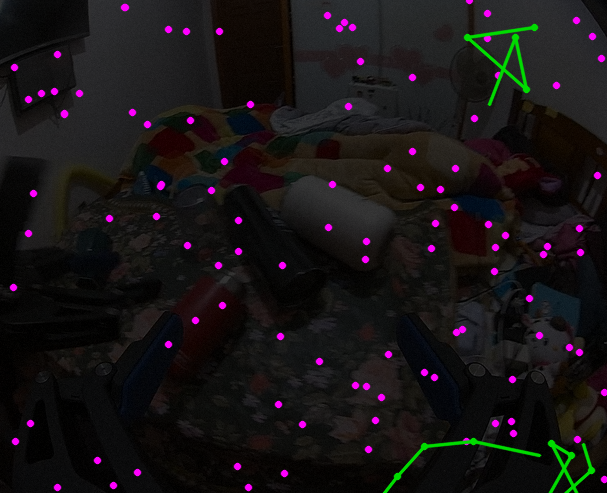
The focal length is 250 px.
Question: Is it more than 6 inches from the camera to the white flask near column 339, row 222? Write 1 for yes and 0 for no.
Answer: 1

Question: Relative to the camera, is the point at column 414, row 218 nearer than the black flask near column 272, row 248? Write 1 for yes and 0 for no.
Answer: 0

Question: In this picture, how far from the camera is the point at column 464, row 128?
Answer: 67.0 inches

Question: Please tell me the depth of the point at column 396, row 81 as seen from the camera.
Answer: 64.9 inches

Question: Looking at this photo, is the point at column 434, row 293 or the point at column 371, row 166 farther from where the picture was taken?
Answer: The point at column 371, row 166

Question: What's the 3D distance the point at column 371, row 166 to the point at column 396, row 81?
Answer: 64.3 inches

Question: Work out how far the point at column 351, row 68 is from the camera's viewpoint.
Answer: 65.3 inches

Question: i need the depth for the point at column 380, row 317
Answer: 10.9 inches

